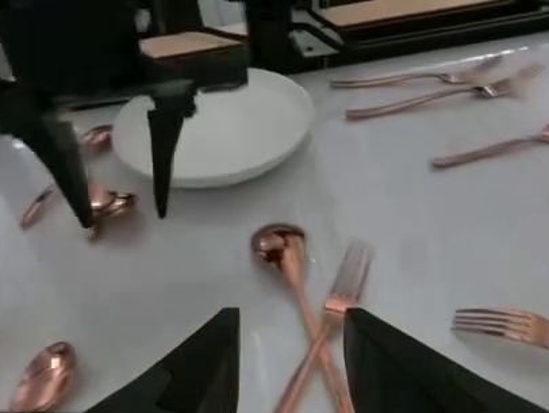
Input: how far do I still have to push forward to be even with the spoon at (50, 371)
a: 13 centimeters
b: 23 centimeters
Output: a: 13 centimeters
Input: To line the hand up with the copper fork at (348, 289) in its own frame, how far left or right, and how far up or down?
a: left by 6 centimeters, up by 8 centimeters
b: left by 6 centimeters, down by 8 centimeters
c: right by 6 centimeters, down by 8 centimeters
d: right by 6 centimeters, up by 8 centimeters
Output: c: right by 6 centimeters, down by 8 centimeters
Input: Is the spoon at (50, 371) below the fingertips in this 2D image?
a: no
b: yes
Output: b: yes
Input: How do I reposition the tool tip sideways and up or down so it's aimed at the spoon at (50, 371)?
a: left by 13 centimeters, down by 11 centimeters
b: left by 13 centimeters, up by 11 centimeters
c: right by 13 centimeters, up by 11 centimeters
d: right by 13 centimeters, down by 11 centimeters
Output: a: left by 13 centimeters, down by 11 centimeters
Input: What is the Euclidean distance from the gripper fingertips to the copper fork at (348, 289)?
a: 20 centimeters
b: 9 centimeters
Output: a: 20 centimeters
